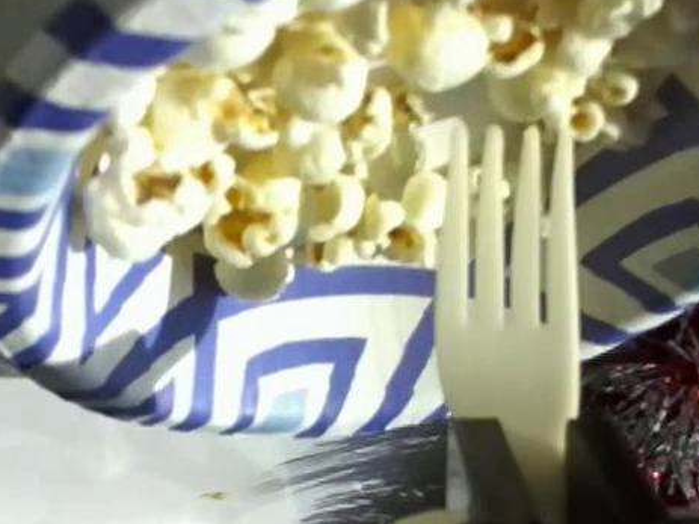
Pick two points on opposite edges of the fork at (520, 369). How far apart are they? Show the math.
Physical size ≈ 2.1 cm
Edges: (440, 369), (577, 369)
Apparent size = 577 − 440 = 137 px
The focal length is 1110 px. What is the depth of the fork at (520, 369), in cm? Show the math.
Distance from the camera = focal length × physical size / apparent size = 1110 × 2.1 / 137 = 17.0 cm
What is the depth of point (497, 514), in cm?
13.3
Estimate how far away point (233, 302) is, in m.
0.212
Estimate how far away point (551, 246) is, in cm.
17.5
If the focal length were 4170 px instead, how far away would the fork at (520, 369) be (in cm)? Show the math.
Distance from the camera = focal length × physical size / apparent size = 4170 × 2.1 / 137 = 63.9 cm
